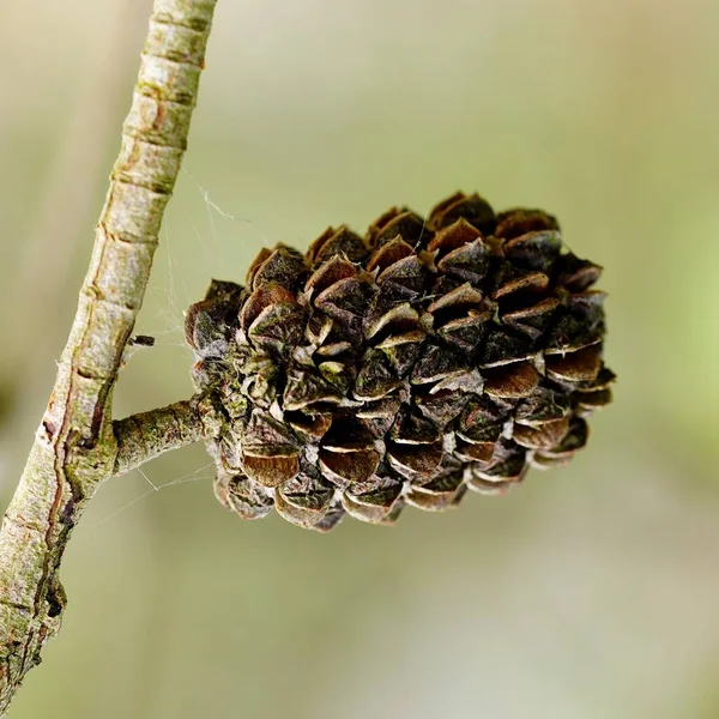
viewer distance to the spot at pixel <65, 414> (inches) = 2
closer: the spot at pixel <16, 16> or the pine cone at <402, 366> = pine cone at <402, 366>
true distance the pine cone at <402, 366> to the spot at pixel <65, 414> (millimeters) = 19
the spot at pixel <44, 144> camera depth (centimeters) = 9
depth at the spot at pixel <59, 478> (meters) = 0.05
